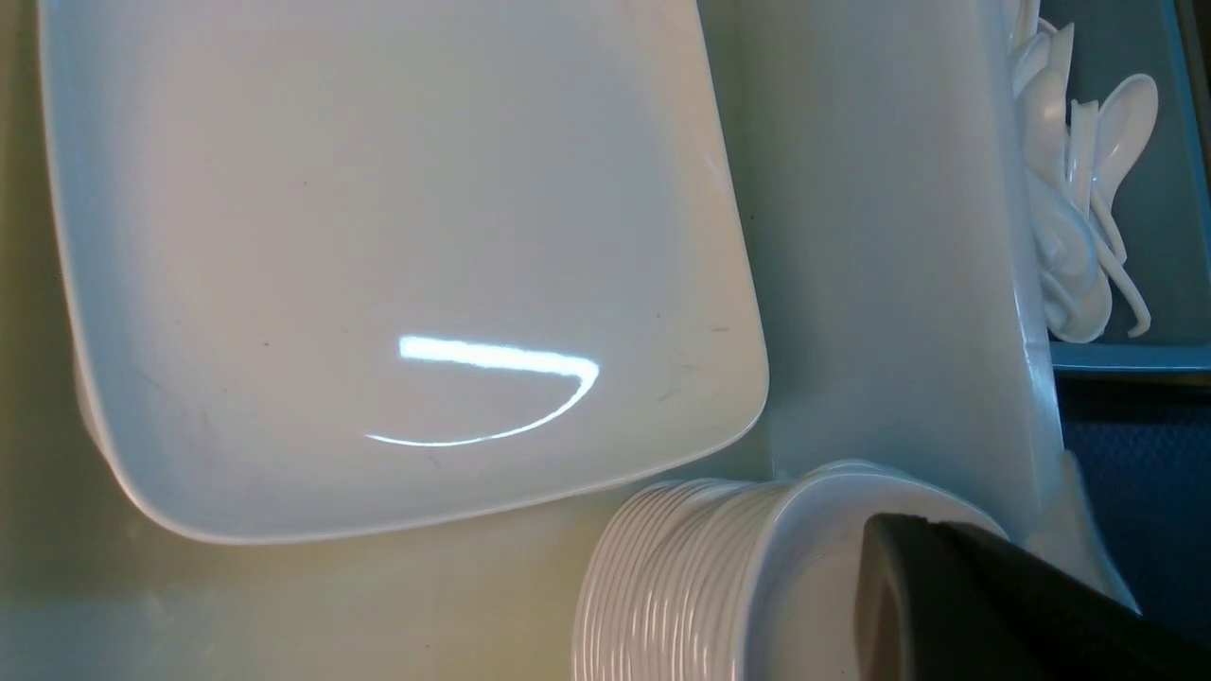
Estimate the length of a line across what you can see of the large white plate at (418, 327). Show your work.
Physical size ≈ 22.2 cm
Opposite edges: (66, 282), (735, 209)
Size in the image = sqrt((735 - 66)^2 + (282 - 209)^2) = 673 px
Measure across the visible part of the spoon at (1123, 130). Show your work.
Physical size ≈ 9.0 cm
Opposite edges: (1102, 232), (1136, 75)
Size in the image = sqrt((1136 - 1102)^2 + (232 - 75)^2) = 161 px
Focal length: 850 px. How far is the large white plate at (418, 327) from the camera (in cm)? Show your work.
Distance = focal length * physical size / size in the image = 850 * 22.2 / 673 = 28.0 cm
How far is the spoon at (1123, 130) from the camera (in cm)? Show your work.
Distance = focal length * physical size / size in the image = 850 * 9.0 / 161 = 47.5 cm
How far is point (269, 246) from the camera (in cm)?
27.1
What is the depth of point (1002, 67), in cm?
33.2
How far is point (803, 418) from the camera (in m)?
0.432
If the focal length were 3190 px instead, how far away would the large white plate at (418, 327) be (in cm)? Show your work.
Distance = focal length * physical size / size in the image = 3190 * 22.2 / 673 = 105.2 cm
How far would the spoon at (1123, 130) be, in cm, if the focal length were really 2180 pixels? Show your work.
Distance = focal length * physical size / size in the image = 2180 * 9.0 / 161 = 121.9 cm
